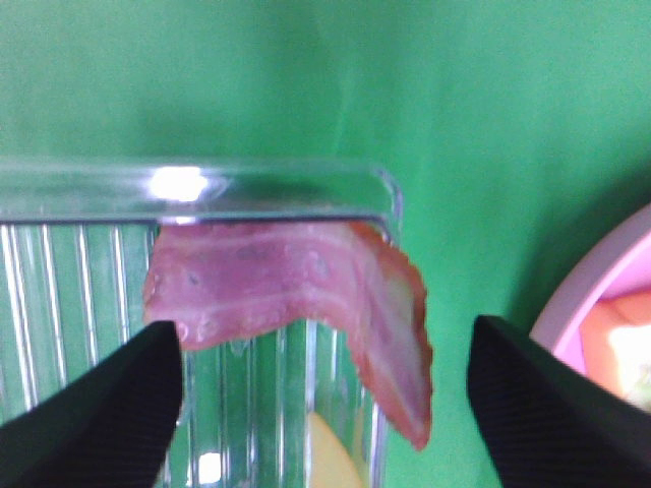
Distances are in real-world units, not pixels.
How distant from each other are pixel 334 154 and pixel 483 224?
0.063m

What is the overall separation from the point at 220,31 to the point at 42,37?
0.053 metres

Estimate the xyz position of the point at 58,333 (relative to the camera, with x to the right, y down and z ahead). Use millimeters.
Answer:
(-91, 39, 174)

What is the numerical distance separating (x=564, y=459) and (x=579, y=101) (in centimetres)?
14.2

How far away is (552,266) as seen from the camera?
0.198 m

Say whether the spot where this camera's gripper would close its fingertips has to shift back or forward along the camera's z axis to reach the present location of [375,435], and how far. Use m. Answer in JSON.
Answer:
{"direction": "forward", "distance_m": 0.034}

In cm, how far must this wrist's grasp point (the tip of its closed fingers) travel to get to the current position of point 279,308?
5.9

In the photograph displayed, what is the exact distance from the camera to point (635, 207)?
0.646ft

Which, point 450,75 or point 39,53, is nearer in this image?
point 39,53

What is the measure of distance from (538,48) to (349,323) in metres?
0.115

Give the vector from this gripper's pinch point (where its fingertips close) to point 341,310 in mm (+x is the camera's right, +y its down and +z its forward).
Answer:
(6, -2, 49)

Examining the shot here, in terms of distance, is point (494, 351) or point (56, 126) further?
point (56, 126)

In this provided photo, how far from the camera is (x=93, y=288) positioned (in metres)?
0.172

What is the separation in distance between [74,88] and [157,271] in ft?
0.206

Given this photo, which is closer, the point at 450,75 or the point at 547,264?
the point at 450,75

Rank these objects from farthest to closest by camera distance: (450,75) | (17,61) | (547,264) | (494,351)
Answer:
(547,264) → (450,75) → (17,61) → (494,351)

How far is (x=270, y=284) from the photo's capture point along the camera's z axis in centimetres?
17.4

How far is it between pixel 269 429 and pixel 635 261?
0.154 m

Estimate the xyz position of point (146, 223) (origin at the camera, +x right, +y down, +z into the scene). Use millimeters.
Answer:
(-58, 1, 165)

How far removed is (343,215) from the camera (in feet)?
0.430

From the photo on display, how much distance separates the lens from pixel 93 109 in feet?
0.523

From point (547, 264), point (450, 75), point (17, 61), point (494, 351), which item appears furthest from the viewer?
point (547, 264)

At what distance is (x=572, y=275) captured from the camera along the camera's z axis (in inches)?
7.12

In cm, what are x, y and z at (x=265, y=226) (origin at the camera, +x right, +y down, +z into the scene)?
(-2.0, 0.2, 17.0)

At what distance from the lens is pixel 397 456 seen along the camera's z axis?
0.687 ft

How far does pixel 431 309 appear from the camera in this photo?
19.5 cm

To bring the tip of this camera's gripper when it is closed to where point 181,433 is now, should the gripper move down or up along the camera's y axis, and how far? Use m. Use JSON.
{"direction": "down", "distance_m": 0.048}
